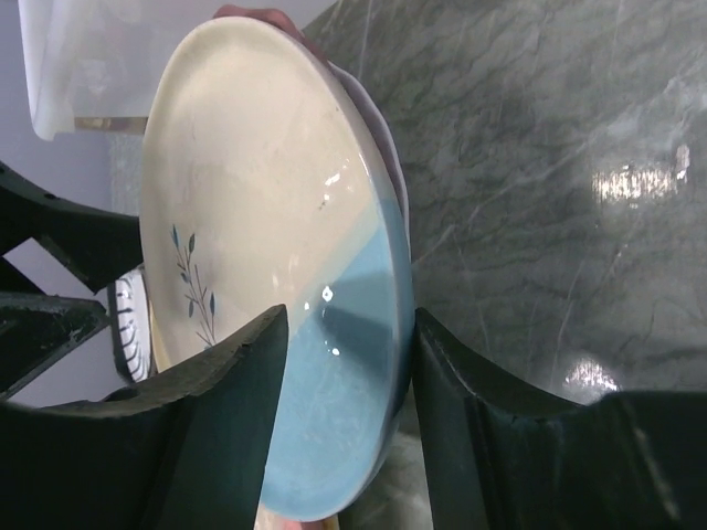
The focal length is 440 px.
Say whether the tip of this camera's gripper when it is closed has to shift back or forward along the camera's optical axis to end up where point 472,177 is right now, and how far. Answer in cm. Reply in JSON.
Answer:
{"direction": "forward", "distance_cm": 2.7}

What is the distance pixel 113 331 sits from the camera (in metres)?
0.718

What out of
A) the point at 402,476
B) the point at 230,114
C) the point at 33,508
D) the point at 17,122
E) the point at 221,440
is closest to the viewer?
the point at 33,508

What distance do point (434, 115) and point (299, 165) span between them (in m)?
0.078

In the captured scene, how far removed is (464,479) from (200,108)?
17.9 centimetres

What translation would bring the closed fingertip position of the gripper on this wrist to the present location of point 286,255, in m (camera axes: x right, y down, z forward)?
(-0.022, -0.021, 0.006)

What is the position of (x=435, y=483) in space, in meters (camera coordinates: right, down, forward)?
(0.016, 0.049, 0.096)

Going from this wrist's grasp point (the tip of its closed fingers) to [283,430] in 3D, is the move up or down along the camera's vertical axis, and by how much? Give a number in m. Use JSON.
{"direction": "down", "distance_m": 0.045}

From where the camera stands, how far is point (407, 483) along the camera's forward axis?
219 millimetres

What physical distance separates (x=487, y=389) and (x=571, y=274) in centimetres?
8.5

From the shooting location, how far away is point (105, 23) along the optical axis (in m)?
0.178

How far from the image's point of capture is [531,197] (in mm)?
157

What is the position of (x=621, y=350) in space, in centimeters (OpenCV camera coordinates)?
(8.2, 2.8, 13.7)

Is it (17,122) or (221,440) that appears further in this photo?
(17,122)

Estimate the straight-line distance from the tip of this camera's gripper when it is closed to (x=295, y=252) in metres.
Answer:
0.028

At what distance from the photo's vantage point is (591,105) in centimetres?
13.9

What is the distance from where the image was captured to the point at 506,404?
0.070 m

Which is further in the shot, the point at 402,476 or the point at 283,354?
the point at 402,476

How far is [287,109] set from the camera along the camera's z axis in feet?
0.464

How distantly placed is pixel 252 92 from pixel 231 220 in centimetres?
5.3

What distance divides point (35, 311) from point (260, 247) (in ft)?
0.336

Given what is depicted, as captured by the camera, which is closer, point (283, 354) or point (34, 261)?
point (283, 354)

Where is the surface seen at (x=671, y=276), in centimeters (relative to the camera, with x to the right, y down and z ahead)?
(9.0, 0.4, 12.5)

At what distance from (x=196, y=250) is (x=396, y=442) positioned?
0.462ft

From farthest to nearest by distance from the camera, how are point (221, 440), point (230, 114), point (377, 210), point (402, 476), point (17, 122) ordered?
point (17, 122) → point (402, 476) → point (230, 114) → point (377, 210) → point (221, 440)

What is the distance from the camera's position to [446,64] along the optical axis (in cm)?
18.2

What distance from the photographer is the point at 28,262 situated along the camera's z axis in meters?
0.719
